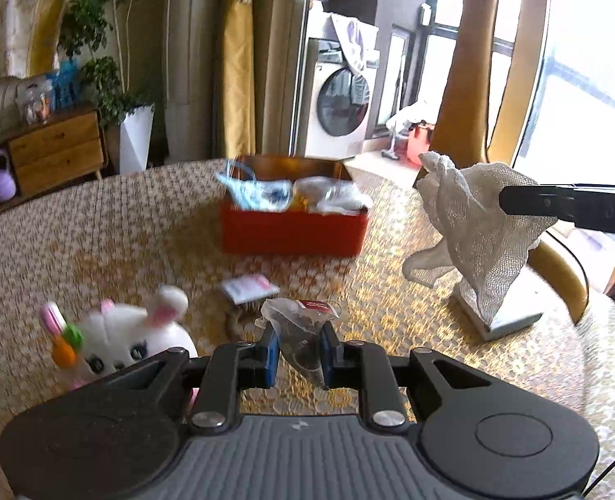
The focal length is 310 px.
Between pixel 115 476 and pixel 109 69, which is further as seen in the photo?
pixel 109 69

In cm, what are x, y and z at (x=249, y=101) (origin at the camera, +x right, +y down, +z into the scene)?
(-28.9, -75.7, 142.8)

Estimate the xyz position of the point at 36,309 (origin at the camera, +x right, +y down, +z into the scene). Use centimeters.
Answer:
(-31.7, 6.9, 25.2)

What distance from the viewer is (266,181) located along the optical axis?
1.652 feet

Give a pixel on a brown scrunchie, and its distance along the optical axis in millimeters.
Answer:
[236, 314], 286 millimeters

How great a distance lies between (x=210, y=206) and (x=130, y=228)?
0.131m

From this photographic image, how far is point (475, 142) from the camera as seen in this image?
0.696 m

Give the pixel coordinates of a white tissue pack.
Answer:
(503,314)

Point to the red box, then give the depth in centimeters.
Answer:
(294, 230), 36.1 centimeters

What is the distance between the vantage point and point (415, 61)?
2193 mm

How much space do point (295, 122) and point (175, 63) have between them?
73.6 centimetres

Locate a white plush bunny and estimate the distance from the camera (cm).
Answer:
(125,334), 16.9 cm

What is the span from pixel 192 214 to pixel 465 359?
410 mm

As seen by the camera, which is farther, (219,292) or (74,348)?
(219,292)

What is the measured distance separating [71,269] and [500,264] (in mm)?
454

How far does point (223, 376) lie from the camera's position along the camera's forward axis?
0.076 meters

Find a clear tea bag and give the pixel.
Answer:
(302, 331)

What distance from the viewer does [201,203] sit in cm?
46.4

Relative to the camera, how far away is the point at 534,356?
28.2 centimetres

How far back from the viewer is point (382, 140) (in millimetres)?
2389

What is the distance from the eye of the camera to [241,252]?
0.376 m

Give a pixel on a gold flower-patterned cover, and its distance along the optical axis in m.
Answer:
(96, 248), 0.350 m
